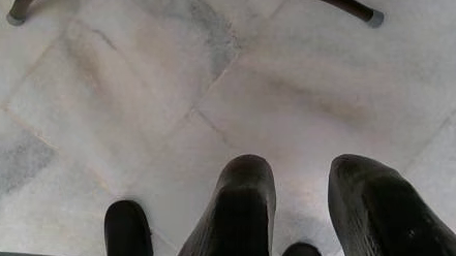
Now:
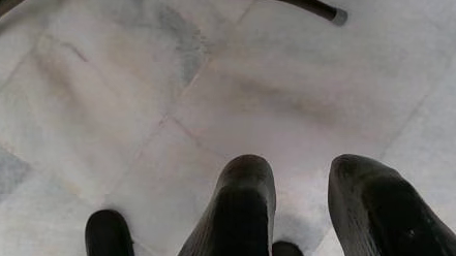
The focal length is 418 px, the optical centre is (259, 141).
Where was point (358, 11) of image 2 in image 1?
[394, 14]
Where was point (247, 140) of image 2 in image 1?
[273, 139]
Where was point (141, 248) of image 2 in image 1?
[160, 240]
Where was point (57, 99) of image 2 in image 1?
[84, 86]
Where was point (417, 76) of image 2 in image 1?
[451, 84]
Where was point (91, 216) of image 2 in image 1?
[111, 205]
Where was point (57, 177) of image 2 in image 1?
[80, 163]
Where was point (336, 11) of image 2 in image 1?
[372, 13]
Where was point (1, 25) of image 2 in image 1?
[33, 8]
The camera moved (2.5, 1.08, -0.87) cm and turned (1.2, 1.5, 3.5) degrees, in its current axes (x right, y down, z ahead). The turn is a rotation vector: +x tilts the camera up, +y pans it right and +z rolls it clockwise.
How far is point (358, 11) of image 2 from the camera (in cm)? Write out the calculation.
Match in image 1: (394, 14)
Lens distortion: small
Without the rotation = (394, 14) rotated by (-1.2, -1.5, -3.5) degrees = (374, 17)
Parallax in x = 374 − 358 = 16 px
Pixels from centre = 374 − 259 = 115 px
Depth = (focal length × move right − pixels from centre × move ahead) / parallax = (418 × 2.5 − 115 × (-0.87)) / 16 = (1045 − (-100.05)) / 16 = 1145.05 / 16 = 71.6 cm
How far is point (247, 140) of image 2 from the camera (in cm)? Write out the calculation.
Match in image 1: (273, 139)
Lens distortion: small
Without the rotation = (273, 139) rotated by (-1.2, -1.5, -3.5) degrees = (262, 147)
Parallax in x = 262 − 247 = 15 px
Pixels from centre = 262 − 259 = 3 px
Depth = (focal length × move right − pixels from centre × move ahead) / parallax = (418 × 2.5 − 3 × (-0.87)) / 15 = (1045 − (-2.61)) / 15 = 1047.61 / 15 = 69.8 cm
